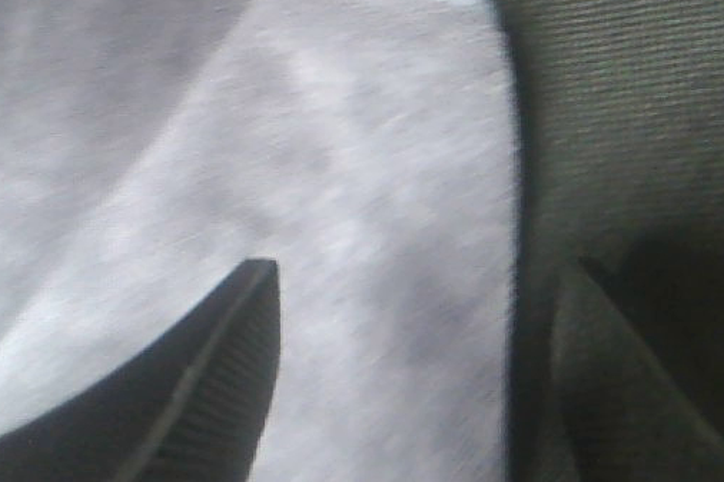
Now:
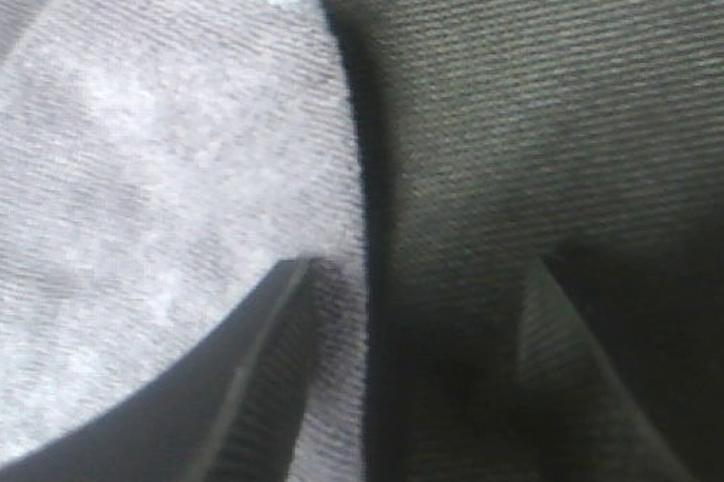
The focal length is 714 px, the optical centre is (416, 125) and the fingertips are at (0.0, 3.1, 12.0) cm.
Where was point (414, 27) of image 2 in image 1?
[563, 30]
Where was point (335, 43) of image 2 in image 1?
[504, 40]
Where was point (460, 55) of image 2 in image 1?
[603, 56]
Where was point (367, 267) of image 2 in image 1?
[516, 232]
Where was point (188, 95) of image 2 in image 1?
[375, 77]
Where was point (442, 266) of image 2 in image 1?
[579, 239]
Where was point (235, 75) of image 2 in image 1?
[415, 63]
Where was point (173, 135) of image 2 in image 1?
[361, 110]
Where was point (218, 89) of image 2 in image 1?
[400, 74]
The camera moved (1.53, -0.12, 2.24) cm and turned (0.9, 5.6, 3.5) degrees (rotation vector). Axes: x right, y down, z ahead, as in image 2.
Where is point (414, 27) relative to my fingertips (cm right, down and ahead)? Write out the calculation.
Same point in image 1: (563, 30)
Lens distortion: small
Corrected for the turn = (563, 30) rotated by (-0.9, -5.6, -3.5) degrees = (486, 36)
Shift in x = 486 - 414 = 72 px
Pixels from centre = 486 - 416 = 70 px
Depth = (focal length · move right - pixels from centre · move ahead) / shift = (714 · 1.53 - 70 · 2.24) / 72 = (1092.42 - 156.8) / 72 = 935.62 / 72 = 13.0 cm
Right of the camera = (x - centre x) · depth / focal length = (414 - 416) · 13.0 / 714 = 0.0 cm
Down from the camera = (y - centre y) · depth / focal length = (27 - 125) · 13.0 / 714 = -1.8 cm
Offset = (right, down, depth) - fingertips = (0.0, -1.8, 13.0) - (0.0, 3.1, 12.0) = (0.0, -4.9, 1.0) cm
Is that point where the fingertips would close? no
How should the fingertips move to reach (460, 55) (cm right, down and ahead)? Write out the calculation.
Same point in image 1: (603, 56)
Lens distortion: small
Corrected for the turn = (603, 56) rotated by (-0.9, -5.6, -3.5) degrees = (526, 60)
Shift in x = 526 - 460 = 66 px
Pixels from centre = 526 - 416 = 110 px
Depth = (focal length · move right - pixels from centre · move ahead) / shift = (714 · 1.53 - 110 · 2.24) / 66 = (1092.42 - 246.4) / 66 = 846.02 / 66 = 12.8 cm
Right of the camera = (x - centre x) · depth / focal length = (460 - 416) · 12.8 / 714 = 0.8 cm
Down from the camera = (y - centre y) · depth / focal length = (55 - 125) · 12.8 / 714 = -1.3 cm
Offset = (right, down, depth) - fingertips = (0.8, -1.3, 12.8) - (0.0, 3.1, 12.0) = (0.8, -4.4, 0.8) cm
Is that point where the fingertips would close? no
